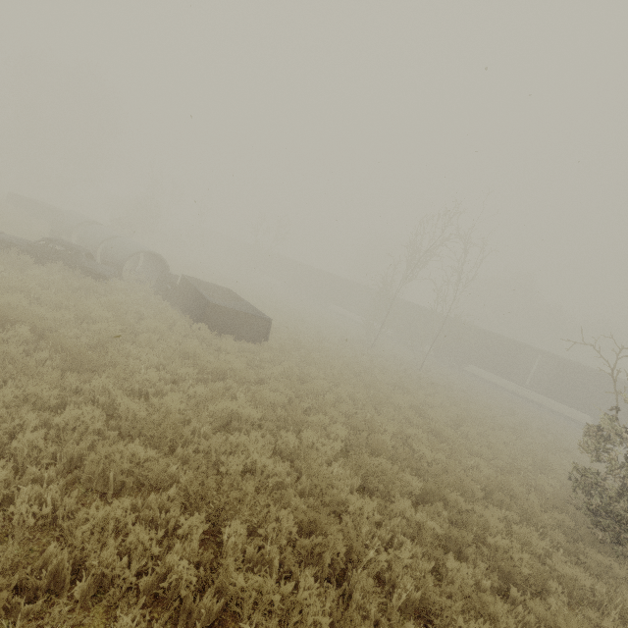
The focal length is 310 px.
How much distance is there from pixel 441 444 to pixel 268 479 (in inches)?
270

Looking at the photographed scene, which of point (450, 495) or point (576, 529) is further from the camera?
point (576, 529)

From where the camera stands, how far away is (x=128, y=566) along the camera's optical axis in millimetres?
3551

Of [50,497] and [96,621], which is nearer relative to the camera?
[96,621]

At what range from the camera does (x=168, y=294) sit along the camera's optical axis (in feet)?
50.6

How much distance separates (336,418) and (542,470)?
8.62 m

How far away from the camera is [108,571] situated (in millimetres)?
3154

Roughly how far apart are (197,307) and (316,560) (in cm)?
1077

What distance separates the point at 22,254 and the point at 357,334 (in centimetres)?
2525

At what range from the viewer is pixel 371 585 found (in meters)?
4.11

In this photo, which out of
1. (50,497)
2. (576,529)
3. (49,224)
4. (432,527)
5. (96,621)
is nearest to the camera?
(96,621)

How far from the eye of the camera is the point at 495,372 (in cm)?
3056

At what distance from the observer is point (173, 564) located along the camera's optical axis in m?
3.44

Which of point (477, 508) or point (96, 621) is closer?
point (96, 621)

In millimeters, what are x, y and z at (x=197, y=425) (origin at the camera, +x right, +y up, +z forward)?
(-2294, -2197, 6195)

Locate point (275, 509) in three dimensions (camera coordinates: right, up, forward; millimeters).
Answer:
(-554, -2798, 4488)

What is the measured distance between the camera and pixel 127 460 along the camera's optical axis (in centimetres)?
457

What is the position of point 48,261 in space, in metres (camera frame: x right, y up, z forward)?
(-10.63, 2.10, 12.57)

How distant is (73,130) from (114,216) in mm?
17525

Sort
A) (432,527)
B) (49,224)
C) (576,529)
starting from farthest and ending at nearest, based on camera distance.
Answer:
(49,224)
(576,529)
(432,527)
